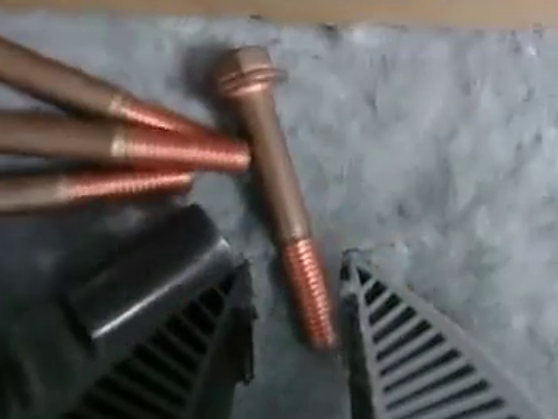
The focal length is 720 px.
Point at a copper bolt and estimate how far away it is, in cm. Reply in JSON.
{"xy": [248, 74], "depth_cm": 16.9}
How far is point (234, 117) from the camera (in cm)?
18.1
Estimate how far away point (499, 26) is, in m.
0.201
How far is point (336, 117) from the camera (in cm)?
18.7
